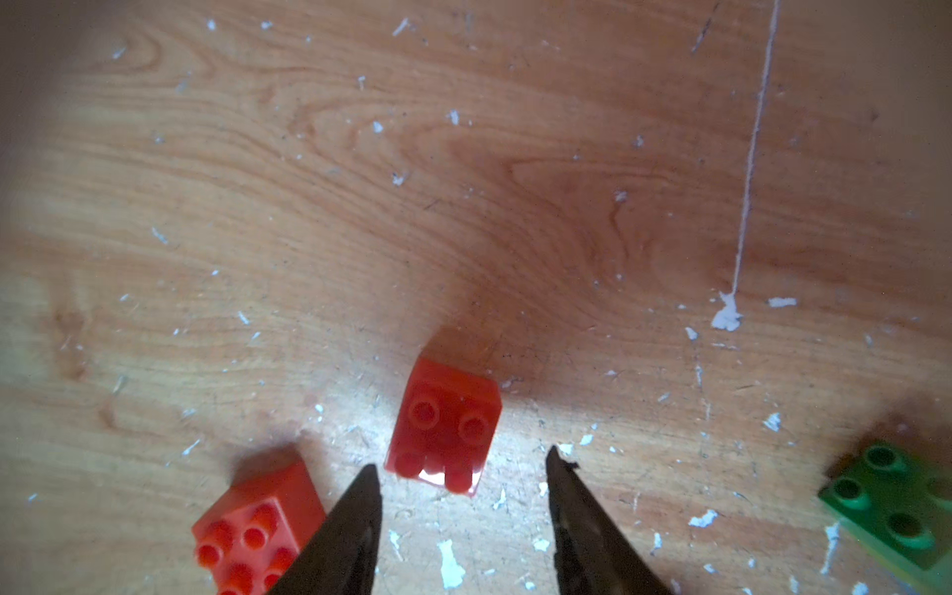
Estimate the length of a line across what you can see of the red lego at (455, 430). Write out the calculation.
Physical size ≈ 3.0 cm
Endpoints: (399, 413), (491, 441)
Size in the image = √((491 − 399)² + (441 − 413)²) = 96 px
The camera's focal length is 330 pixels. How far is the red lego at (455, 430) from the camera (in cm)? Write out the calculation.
Distance = focal length × physical size / size in the image = 330 × 3.0 / 96 = 10.3 cm
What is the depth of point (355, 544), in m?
0.076
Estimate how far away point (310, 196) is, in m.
0.119
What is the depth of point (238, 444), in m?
0.127
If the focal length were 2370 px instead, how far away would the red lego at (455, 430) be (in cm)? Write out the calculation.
Distance = focal length × physical size / size in the image = 2370 × 3.0 / 96 = 74.1 cm
